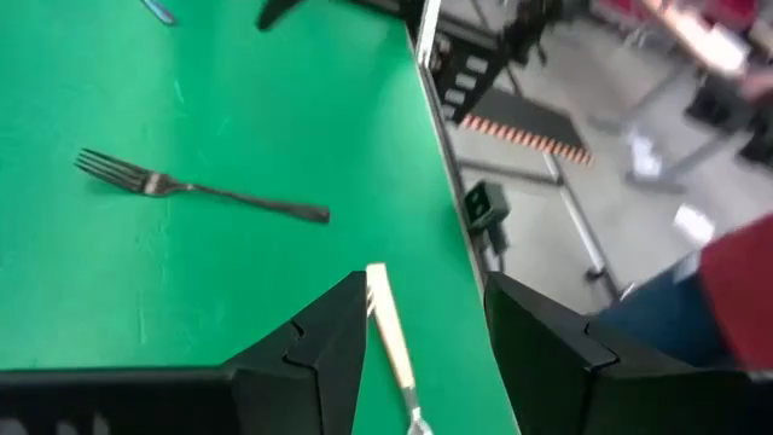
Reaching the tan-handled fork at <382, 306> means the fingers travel 18 mm to the left, 134 mm down and 205 mm forward.
